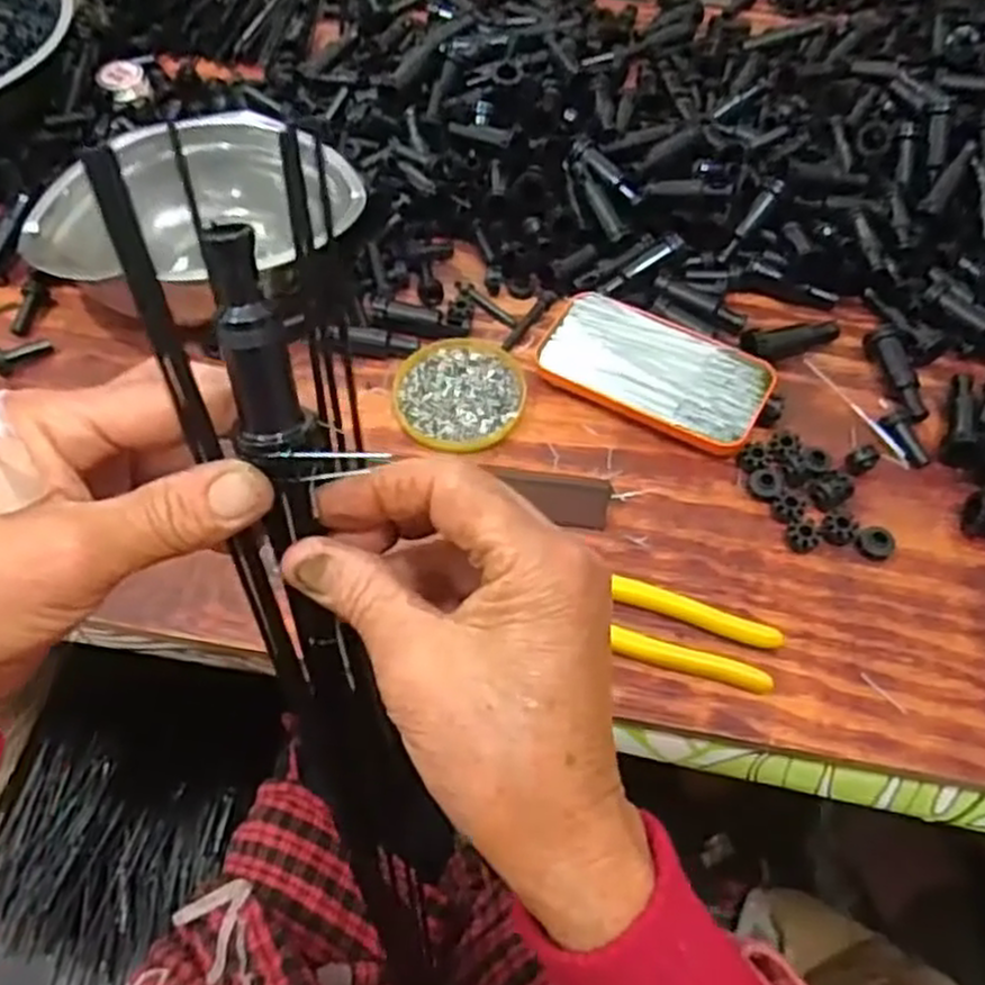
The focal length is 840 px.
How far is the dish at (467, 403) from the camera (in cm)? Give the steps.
Edge pixels: (392, 396), (525, 396)
Real size ≈ 8.6 cm
Apparent size = 525 - 392 = 133 px
Distance from the camera = focal length × real size / apparent size = 840 × 8.6 / 133 = 54.3 cm
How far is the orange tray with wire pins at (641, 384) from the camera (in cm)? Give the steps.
Edge pixels: (552, 326), (758, 417)
Real size ≈ 14.6 cm
Apparent size = √((758 - 552)² + (417 - 326)²) = 225 px
Distance from the camera = focal length × real size / apparent size = 840 × 14.6 / 225 = 54.5 cm
